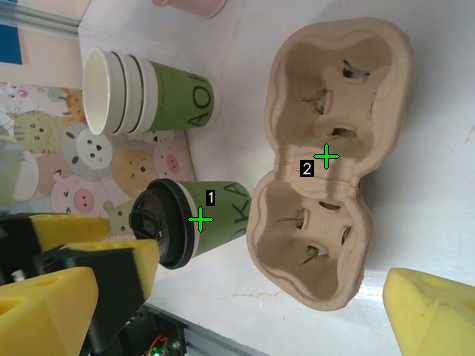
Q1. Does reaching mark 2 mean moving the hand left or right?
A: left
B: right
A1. B

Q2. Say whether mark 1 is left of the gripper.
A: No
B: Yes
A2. B

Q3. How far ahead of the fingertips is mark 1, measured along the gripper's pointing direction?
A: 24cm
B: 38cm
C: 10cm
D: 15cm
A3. D

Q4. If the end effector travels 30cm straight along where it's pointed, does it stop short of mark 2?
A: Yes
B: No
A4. B

